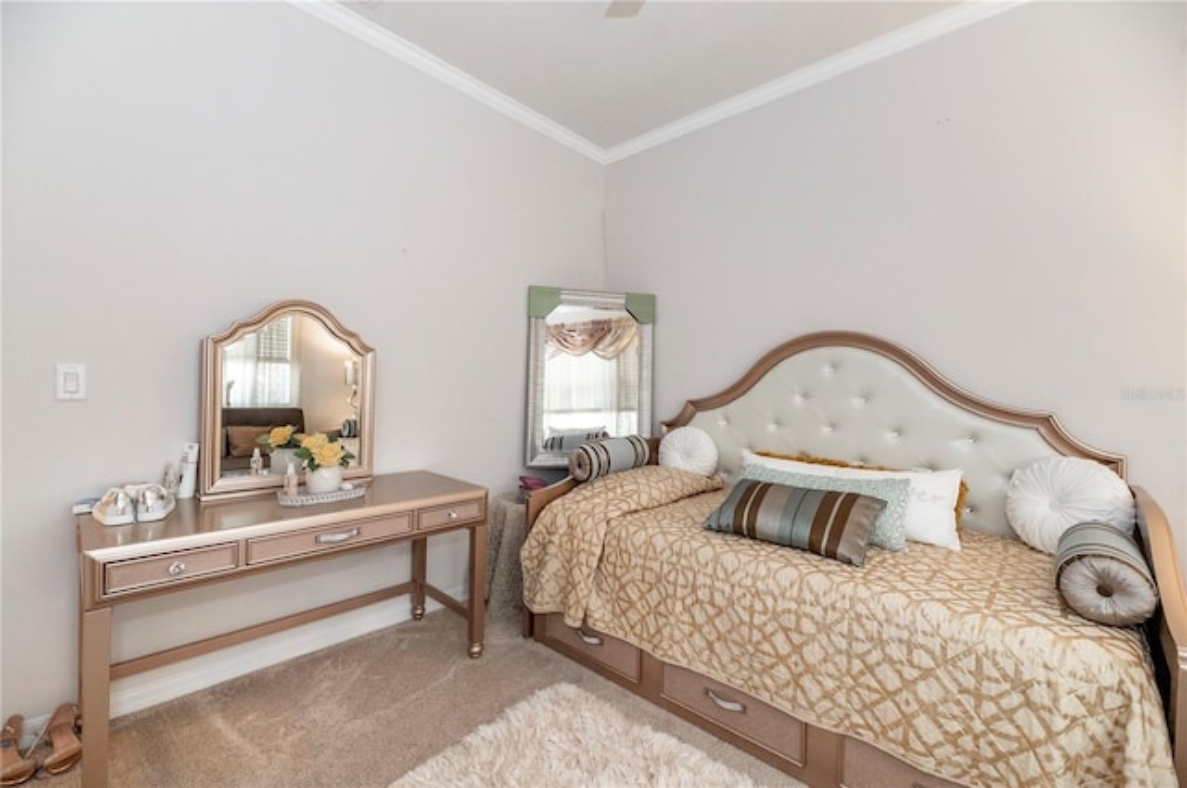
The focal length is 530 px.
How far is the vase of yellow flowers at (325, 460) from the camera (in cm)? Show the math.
Edge pixels: (322, 433), (322, 494)
Physical size ≈ 22.5 cm
Size in pixels = 494 − 433 = 61 px
Distance = focal length × physical size / size in pixels = 530 × 22.5 / 61 = 195.5 cm
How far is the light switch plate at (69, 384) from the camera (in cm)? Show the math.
Edge pixels: (70, 363), (70, 400)
Physical size ≈ 11.7 cm
Size in pixels = 400 − 363 = 37 px
Distance = focal length × physical size / size in pixels = 530 × 11.7 / 37 = 167.6 cm
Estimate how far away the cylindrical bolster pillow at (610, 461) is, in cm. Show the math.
Edge pixels: (569, 466), (649, 443)
Physical size ≈ 39.4 cm
Size in pixels = √((649 − 569)² + (466 − 443)²) = 83 px
Distance = focal length × physical size / size in pixels = 530 × 39.4 / 83 = 251.6 cm
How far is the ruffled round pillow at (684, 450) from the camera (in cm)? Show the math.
Edge pixels: (658, 450), (718, 450)
Physical size ≈ 30.9 cm
Size in pixels = 718 − 658 = 60 px
Distance = focal length × physical size / size in pixels = 530 × 30.9 / 60 = 272.9 cm
